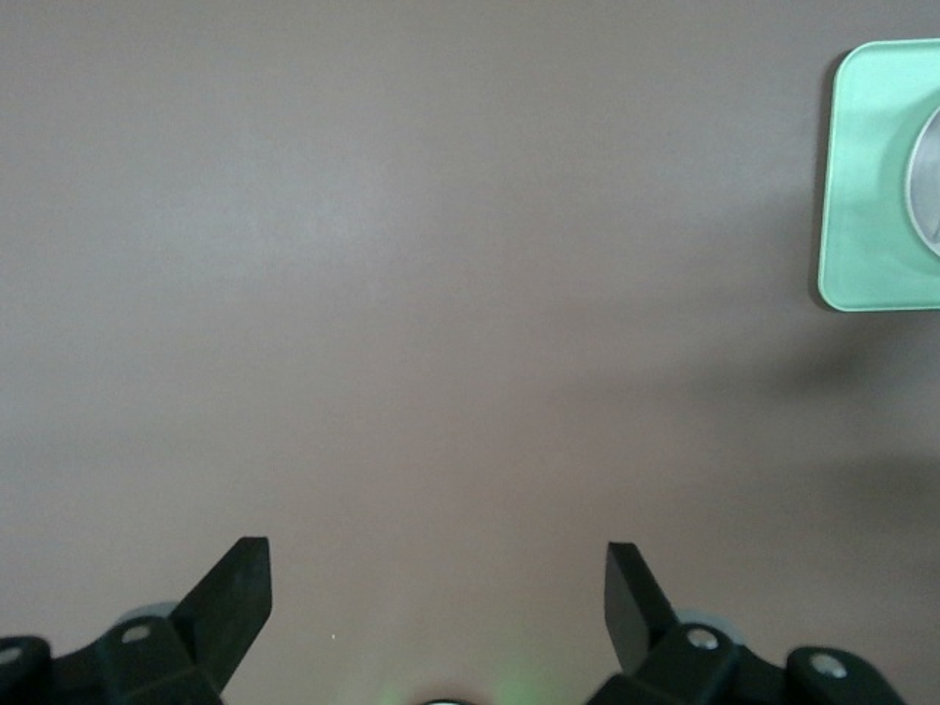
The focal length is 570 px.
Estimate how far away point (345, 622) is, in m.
0.69
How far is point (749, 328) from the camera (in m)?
0.62
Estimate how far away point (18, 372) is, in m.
0.65
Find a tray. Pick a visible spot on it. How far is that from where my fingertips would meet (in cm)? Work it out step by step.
Where the fingertips would meet: pixel (438, 574), depth ~ 16.4 cm
Tray: pixel (876, 263), depth ~ 60.1 cm
Ahead = object depth - fingertip depth = 60.1 - 16.4 = 43.7 cm
Right of the fingertips ~ 43.8 cm
Down from the fingertips ~ -16.4 cm
Distance = sqrt(ahead**2 + right**2 + down**2) = sqrt(43.7**2 + 43.8**2 + (-16.4)**2) = 64.0 cm
